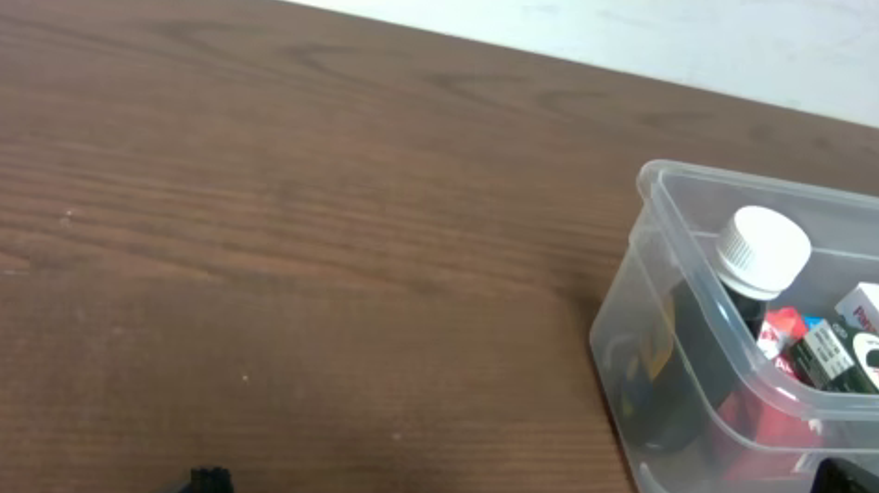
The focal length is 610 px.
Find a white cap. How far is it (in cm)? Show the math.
Location: (761, 236)
Opposite edges: (724, 230), (795, 277)
Span in the image = √((795 - 724)² + (277 - 230)²) = 85 px
Actual span ≈ 3.0 cm
Depth = focal length × actual span / span in the image = 610 × 3.0 / 85 = 21.5 cm
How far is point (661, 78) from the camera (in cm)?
63.8
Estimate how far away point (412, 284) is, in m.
0.31
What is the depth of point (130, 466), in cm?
20.3
